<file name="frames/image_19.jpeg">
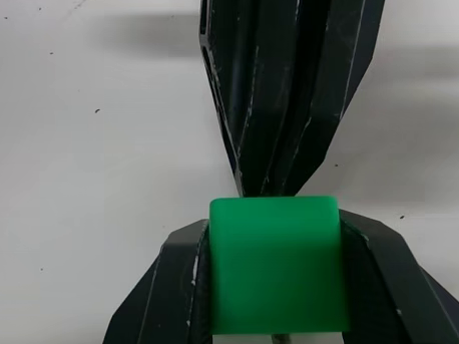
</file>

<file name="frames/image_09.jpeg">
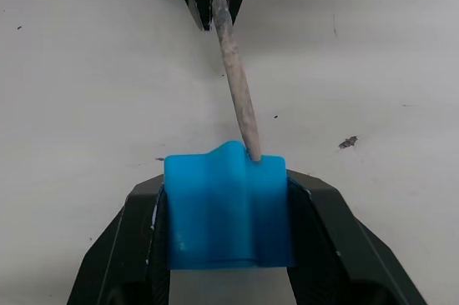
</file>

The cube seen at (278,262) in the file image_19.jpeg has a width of 2.6 centimeters.
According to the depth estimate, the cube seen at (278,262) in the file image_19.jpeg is 7.9 centimeters from the camera.
